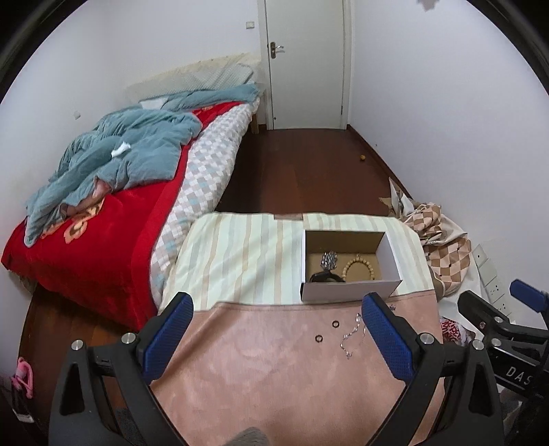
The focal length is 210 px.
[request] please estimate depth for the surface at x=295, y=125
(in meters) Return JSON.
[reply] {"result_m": 2.19}
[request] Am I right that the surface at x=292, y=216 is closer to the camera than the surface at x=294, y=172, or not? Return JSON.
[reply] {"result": true}
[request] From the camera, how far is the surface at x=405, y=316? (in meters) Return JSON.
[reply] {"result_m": 0.33}
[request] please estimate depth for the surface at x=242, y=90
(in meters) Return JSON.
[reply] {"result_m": 1.51}
